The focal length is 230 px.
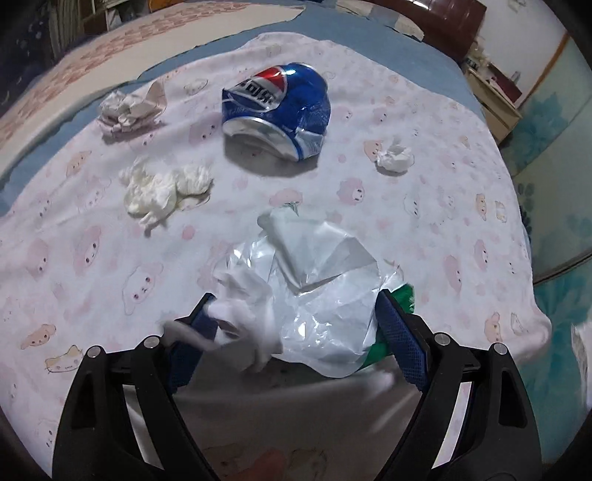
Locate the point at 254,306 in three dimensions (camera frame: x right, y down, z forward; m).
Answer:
(-0.018, 0.029, 0.092)

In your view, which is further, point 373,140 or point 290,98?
point 373,140

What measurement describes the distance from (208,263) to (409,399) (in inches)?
5.74

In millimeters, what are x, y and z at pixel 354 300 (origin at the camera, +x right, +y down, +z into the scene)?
(26, 30, 100)

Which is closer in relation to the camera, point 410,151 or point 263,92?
point 263,92

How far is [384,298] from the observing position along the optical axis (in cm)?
9.9

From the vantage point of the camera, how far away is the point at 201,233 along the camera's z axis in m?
0.132

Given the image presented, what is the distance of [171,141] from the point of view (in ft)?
0.528

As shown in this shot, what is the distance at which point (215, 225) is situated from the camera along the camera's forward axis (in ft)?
0.448

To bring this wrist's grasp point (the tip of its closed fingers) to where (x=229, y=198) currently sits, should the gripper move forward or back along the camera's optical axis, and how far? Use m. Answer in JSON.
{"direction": "forward", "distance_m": 0.022}

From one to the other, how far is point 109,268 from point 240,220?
0.094 metres

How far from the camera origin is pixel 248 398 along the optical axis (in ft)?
0.303

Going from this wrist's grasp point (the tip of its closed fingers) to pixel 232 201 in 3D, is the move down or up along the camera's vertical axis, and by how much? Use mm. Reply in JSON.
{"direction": "up", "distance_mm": 59}

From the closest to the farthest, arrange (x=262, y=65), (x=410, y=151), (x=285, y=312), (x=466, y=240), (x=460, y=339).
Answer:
(x=285, y=312)
(x=460, y=339)
(x=466, y=240)
(x=410, y=151)
(x=262, y=65)

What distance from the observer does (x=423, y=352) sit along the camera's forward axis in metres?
0.064

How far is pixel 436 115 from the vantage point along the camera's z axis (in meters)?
0.293

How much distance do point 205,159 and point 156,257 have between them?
0.091 metres

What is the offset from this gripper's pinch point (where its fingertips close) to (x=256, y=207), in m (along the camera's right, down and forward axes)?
(-0.027, -0.055, 0.021)

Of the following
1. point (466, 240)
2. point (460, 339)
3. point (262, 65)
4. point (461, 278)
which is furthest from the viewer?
point (262, 65)

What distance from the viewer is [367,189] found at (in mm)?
178

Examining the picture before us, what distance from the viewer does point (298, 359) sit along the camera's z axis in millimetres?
86

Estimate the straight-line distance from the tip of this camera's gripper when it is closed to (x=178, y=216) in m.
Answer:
0.090

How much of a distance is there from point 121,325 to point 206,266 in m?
0.064

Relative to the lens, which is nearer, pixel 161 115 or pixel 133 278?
pixel 133 278

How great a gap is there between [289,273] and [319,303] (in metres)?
0.019

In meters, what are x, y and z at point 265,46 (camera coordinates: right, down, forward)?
(-0.050, -0.296, 0.260)

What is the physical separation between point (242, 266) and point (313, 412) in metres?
0.085
